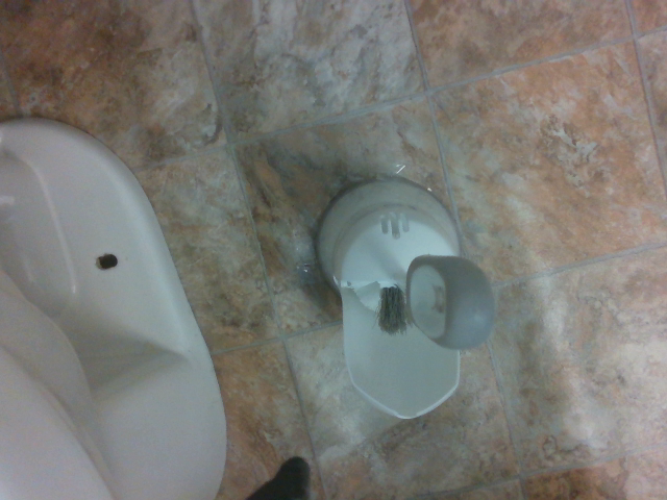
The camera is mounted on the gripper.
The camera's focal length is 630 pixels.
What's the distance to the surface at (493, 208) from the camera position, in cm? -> Maybe 59.2 cm.
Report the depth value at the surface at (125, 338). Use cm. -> It's about 60.5 cm away.
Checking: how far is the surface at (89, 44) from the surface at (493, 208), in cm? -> Around 41.0 cm.
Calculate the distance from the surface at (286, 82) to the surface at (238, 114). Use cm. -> 5.4 cm or so.
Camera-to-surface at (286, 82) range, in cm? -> Depth: 59.5 cm.
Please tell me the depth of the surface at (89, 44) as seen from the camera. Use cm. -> That's 60.0 cm.
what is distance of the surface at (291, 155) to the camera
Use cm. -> I'd say 60.1 cm.
